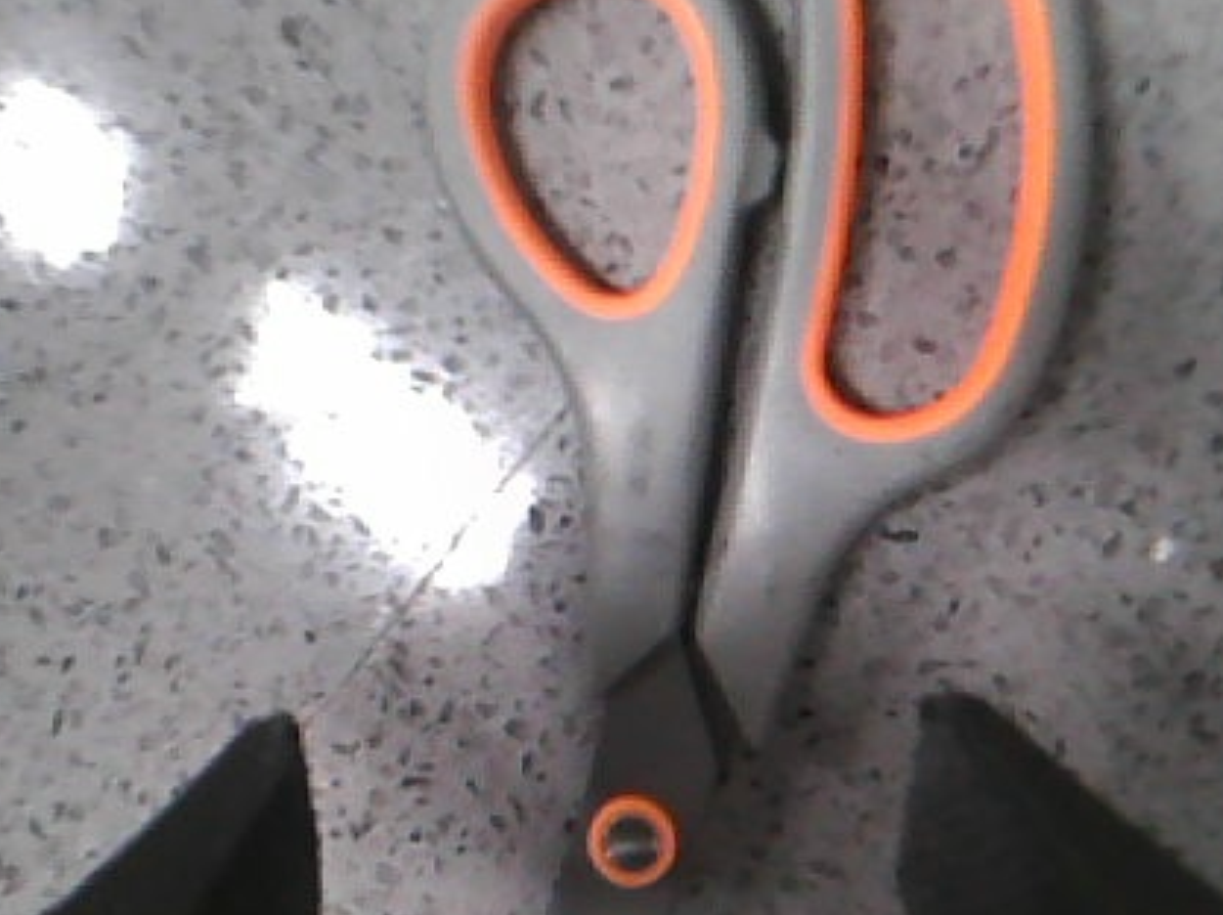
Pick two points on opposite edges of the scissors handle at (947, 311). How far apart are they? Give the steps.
True span: about 3.3 cm
Endpoints: (775, 284), (1053, 329)
Apparent span = sqrt((1053 - 775)^2 + (329 - 284)^2) = 282 px
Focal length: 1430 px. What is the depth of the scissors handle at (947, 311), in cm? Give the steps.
Distance = focal length * true span / apparent span = 1430 * 3.3 / 282 = 16.7 cm
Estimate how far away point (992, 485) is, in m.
0.17
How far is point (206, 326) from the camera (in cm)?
18.3
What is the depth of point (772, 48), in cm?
17.6
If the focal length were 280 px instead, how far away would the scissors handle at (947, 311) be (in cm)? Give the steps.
Distance = focal length * true span / apparent span = 280 * 3.3 / 282 = 3.3 cm
